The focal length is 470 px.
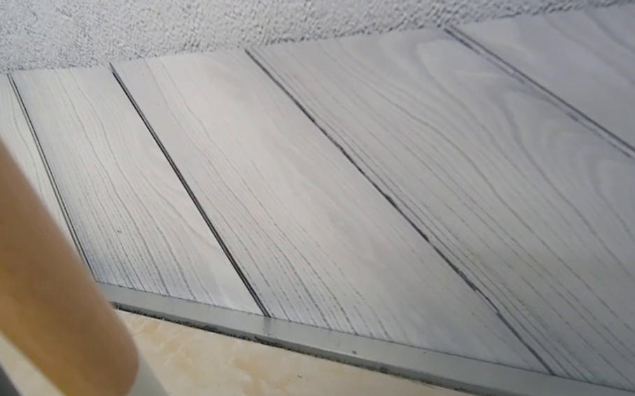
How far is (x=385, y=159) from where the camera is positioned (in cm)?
31.7

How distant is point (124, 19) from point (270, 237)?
0.196 m

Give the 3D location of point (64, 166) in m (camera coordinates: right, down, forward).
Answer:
(-0.252, -0.029, 0.427)

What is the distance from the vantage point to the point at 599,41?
0.246 metres

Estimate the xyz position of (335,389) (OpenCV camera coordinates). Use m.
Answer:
(0.010, 0.140, 0.386)

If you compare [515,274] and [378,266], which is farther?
[378,266]

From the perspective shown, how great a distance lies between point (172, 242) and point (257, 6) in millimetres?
237

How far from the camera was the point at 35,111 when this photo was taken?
0.394 metres

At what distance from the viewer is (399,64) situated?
279mm

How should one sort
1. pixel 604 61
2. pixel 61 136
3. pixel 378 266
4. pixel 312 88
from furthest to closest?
pixel 61 136 → pixel 378 266 → pixel 312 88 → pixel 604 61

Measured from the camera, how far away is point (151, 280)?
1.595ft

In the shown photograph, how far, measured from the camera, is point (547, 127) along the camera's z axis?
0.277m

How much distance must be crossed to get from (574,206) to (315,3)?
0.589 feet

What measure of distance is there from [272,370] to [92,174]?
23.6 cm

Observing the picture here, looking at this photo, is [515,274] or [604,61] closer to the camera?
[604,61]

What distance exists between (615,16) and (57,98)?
15.14 inches

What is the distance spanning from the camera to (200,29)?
11.98 inches

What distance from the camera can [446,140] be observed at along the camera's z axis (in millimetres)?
299

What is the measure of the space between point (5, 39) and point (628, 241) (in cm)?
46.0

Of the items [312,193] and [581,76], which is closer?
[581,76]

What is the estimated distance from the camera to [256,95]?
1.051 ft

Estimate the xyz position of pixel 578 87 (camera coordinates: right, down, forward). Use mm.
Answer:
(123, -51, 261)

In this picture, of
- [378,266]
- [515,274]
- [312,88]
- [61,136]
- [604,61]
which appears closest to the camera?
[604,61]
